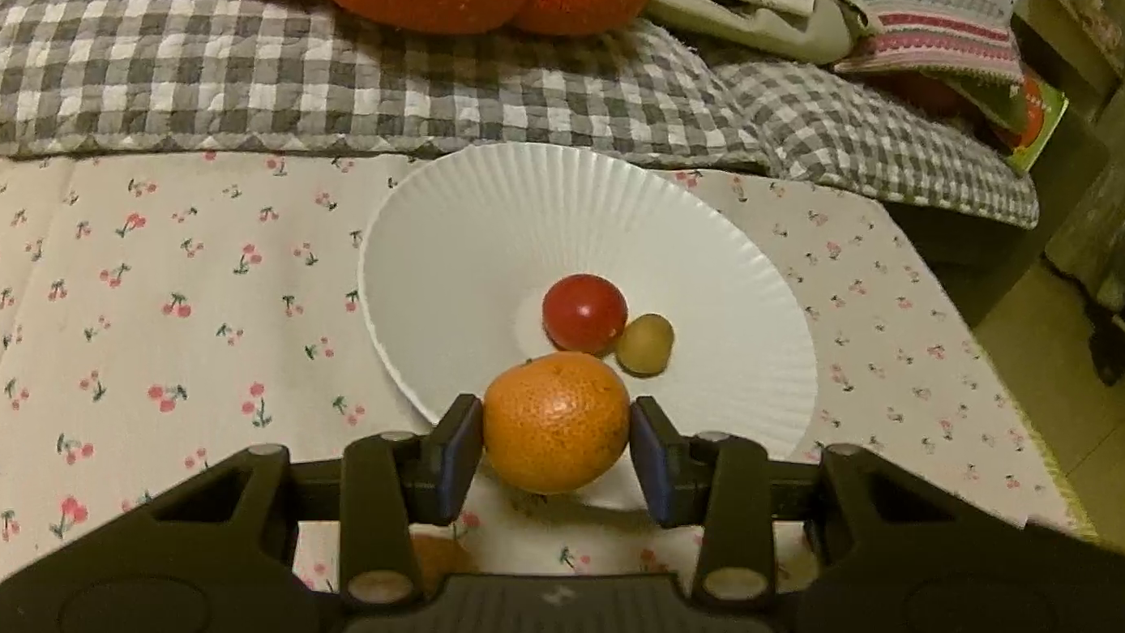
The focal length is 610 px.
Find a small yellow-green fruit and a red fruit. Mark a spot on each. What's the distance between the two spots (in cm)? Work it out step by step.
Small yellow-green fruit: at (645, 344), depth ≈ 26.9 cm
Red fruit: at (584, 323), depth ≈ 26.4 cm
Offset across the image ≈ 2.9 cm
Depth offset = 26.9 - 26.4 = 0.5 cm
Distance = √(offset across the image² + depth offset²) = √(2.9² + 0.5²) = 2.9 cm
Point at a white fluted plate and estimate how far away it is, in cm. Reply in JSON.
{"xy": [484, 224], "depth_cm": 29.4}
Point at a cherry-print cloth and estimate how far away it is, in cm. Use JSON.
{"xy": [119, 305], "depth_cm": 21.8}
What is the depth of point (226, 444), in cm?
19.6
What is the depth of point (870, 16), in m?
0.53
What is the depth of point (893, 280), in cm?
41.0
